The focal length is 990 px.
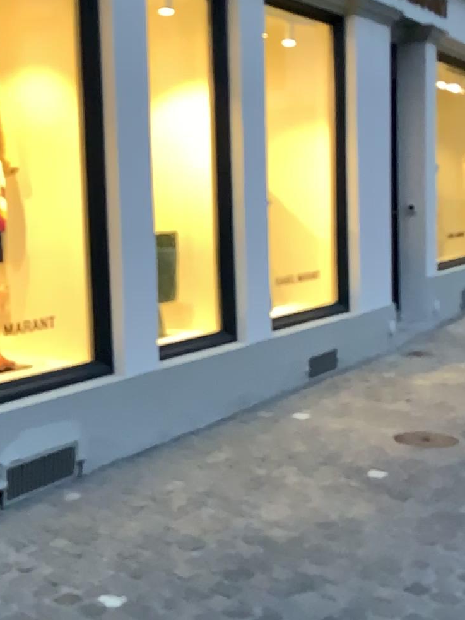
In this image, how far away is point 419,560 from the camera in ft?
11.6

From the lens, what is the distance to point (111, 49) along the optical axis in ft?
16.0

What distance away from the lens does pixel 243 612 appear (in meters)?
3.14

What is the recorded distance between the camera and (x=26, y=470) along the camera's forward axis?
437cm

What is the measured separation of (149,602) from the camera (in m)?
3.20

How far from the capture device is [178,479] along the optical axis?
4543 millimetres

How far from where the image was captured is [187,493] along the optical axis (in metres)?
4.33

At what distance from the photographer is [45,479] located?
446cm
